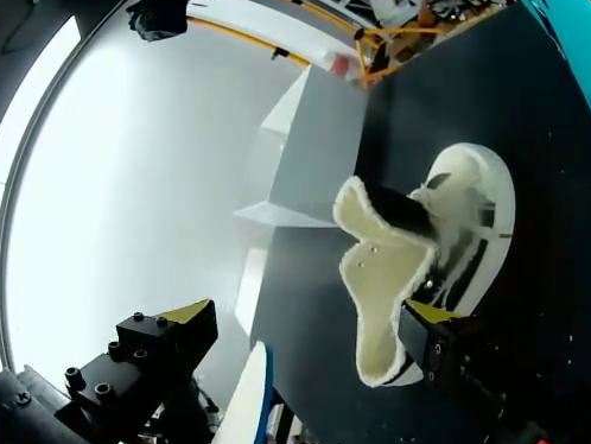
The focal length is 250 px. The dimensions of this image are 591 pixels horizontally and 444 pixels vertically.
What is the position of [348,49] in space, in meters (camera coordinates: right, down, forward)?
(0.438, -1.503, 1.773)

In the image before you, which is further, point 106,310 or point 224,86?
point 224,86

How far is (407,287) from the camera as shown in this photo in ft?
0.503

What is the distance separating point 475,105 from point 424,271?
228mm

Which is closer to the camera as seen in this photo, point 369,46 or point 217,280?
point 217,280

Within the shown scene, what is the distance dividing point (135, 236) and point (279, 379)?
1282 millimetres

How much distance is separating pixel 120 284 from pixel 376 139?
5.204ft

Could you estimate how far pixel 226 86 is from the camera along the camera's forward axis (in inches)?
61.78

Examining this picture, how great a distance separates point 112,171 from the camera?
49.41 inches

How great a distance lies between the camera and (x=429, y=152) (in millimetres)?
285

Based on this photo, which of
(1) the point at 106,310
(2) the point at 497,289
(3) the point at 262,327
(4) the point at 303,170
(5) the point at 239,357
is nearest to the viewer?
(2) the point at 497,289

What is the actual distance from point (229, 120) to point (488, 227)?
170.1cm

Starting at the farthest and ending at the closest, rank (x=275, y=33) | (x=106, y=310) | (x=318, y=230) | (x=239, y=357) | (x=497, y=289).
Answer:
(x=275, y=33) → (x=239, y=357) → (x=106, y=310) → (x=318, y=230) → (x=497, y=289)

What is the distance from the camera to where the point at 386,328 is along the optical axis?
22.9 cm

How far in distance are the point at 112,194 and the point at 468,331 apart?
5.610ft

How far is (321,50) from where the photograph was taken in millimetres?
1834

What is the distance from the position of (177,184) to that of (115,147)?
52.0 centimetres

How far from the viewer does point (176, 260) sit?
1.408 metres

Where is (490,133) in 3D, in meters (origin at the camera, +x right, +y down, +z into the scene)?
(0.210, -0.096, 0.198)

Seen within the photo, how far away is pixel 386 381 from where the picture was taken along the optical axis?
0.192 metres

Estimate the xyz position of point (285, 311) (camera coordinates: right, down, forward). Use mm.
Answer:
(-25, 203, 544)

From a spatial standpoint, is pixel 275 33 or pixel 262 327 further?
pixel 275 33

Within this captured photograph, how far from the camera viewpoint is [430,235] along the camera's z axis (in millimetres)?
156
